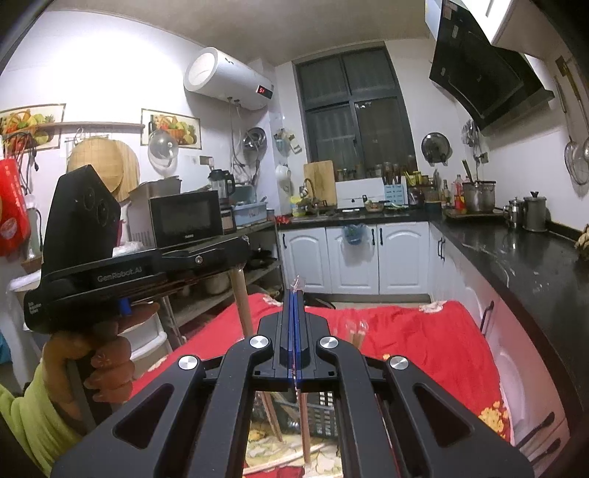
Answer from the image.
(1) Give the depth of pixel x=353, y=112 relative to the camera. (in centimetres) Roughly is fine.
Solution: about 212 cm
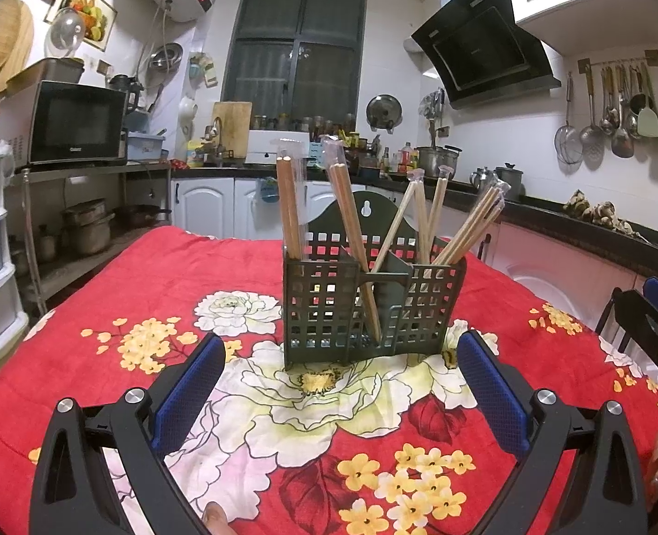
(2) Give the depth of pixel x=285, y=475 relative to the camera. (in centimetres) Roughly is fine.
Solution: about 15 cm
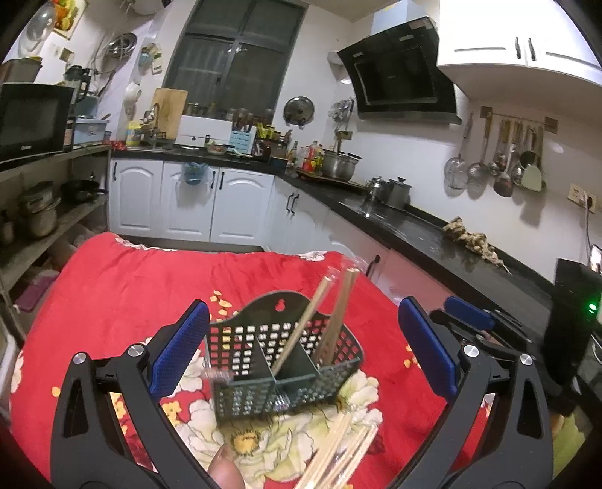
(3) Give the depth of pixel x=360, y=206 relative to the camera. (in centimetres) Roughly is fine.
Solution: about 92 cm
